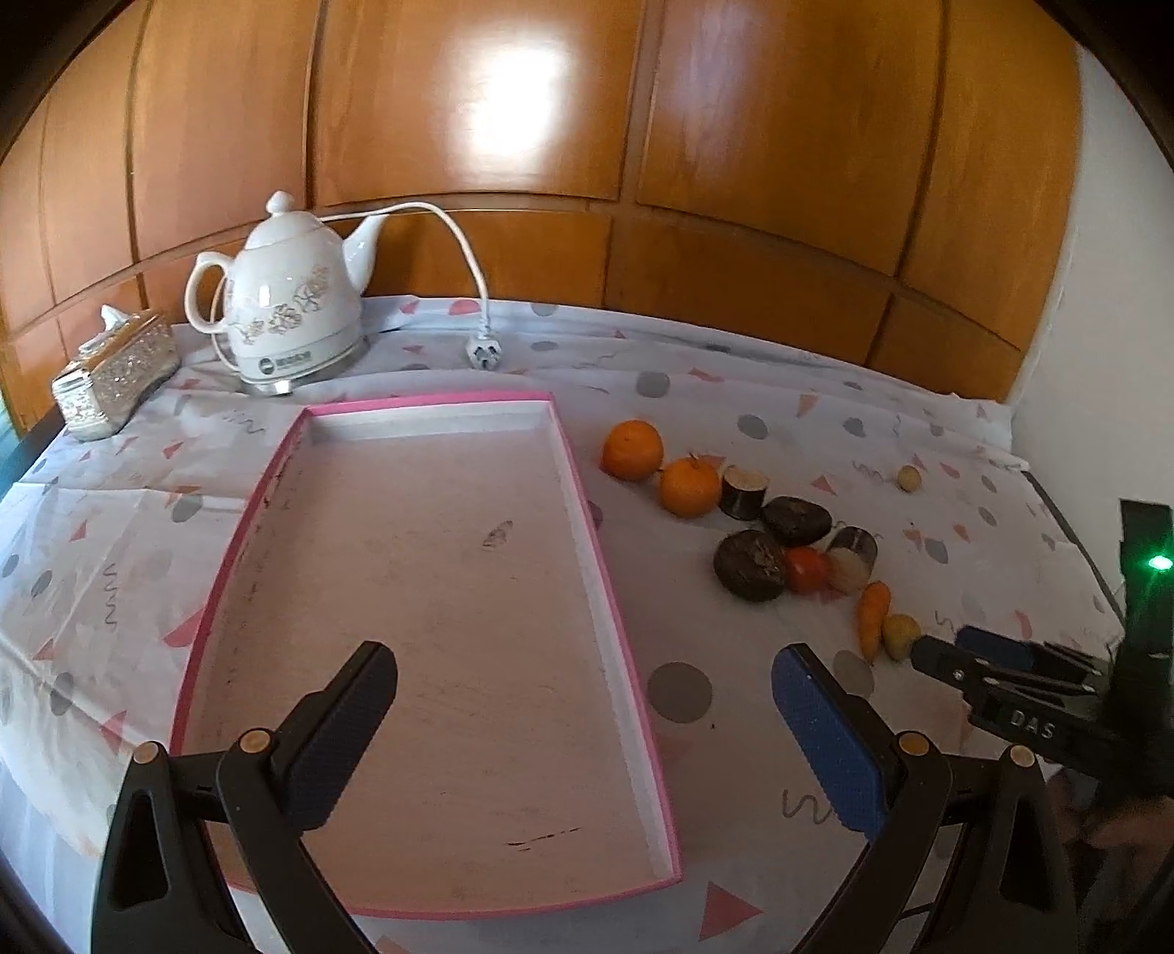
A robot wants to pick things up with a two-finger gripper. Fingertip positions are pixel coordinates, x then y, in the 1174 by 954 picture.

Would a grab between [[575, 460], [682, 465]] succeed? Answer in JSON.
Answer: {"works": true}

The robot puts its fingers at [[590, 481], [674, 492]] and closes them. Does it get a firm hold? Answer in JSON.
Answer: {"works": false, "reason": "misses"}

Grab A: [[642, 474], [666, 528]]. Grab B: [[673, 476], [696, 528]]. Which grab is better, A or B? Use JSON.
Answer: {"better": "B", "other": "slips"}

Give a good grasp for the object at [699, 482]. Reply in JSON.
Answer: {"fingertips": [[641, 492], [729, 509]]}

